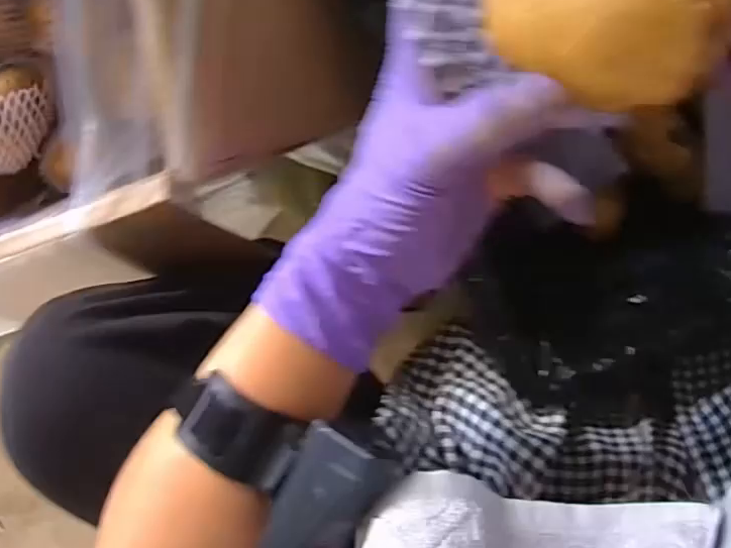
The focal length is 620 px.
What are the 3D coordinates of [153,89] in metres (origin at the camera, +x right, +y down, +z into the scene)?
(-0.108, -0.091, 0.291)

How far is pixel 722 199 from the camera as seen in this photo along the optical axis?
41.7 cm

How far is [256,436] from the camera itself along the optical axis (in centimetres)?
24.2

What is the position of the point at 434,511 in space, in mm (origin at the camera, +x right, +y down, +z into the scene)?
(25, 90, 221)

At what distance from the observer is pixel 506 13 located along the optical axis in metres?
0.194

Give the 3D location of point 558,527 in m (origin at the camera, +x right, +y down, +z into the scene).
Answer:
(0.082, 0.113, 0.246)

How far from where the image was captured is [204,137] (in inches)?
11.96

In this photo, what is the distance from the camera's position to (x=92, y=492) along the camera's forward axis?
0.930 feet

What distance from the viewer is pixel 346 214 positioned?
9.29 inches

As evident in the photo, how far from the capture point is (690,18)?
6.41 inches

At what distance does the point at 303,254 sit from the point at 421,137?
2.76 inches

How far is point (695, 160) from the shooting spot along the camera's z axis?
1.435 feet

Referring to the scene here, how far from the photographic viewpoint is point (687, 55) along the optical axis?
0.172 meters

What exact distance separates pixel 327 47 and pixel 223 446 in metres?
0.224
